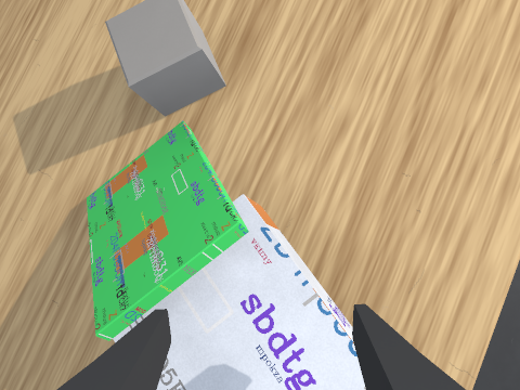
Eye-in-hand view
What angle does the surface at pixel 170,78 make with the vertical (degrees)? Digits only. 0
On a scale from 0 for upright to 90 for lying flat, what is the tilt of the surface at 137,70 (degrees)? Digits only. 89
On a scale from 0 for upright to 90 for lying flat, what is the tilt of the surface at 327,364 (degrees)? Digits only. 90
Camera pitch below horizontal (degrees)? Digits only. 74
